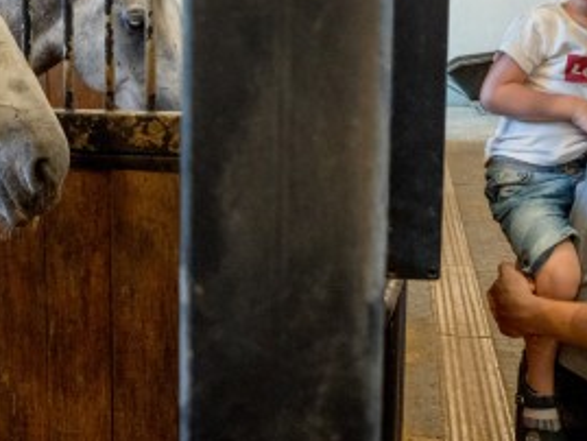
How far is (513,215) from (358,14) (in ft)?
3.99

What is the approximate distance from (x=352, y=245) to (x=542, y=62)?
1362mm

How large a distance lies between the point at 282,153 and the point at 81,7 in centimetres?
276

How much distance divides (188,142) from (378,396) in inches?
7.3

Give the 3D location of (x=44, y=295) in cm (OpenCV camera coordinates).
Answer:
(-56, 17, 219)

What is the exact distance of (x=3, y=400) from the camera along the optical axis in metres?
2.25

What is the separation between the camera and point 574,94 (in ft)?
5.85

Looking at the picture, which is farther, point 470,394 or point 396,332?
point 470,394

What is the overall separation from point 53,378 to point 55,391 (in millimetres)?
31

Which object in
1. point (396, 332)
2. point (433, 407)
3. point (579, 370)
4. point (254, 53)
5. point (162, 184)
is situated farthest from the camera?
point (433, 407)

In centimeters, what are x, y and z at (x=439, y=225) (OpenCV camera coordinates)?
(11, 0, 72)

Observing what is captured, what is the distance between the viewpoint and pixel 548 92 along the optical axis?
1.78m

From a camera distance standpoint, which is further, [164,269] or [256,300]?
[164,269]

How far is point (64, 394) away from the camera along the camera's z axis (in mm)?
2234

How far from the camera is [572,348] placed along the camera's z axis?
5.31 ft

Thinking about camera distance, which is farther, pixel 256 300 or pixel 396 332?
pixel 396 332

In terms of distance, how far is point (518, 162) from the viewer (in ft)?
5.88

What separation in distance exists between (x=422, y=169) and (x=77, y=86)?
11.9 ft

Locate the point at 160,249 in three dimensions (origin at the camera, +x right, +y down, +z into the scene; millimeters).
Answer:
(-291, 63, 2138)

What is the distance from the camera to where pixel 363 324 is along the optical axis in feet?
1.91

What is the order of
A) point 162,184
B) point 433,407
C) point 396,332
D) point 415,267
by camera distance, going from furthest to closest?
point 433,407 > point 162,184 > point 396,332 > point 415,267

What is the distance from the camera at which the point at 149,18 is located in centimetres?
203

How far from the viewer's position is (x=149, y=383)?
2.21 metres
